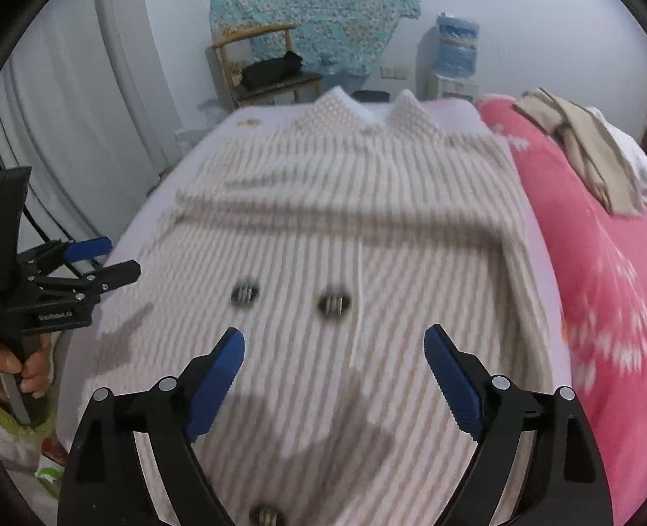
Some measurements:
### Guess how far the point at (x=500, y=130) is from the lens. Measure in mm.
About 322 millimeters

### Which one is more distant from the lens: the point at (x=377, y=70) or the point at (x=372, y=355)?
The point at (x=377, y=70)

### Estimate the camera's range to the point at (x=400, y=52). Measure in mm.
About 1063 millimeters

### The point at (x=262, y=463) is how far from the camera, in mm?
About 130 millimeters

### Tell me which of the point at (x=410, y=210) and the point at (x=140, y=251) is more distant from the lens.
The point at (x=140, y=251)

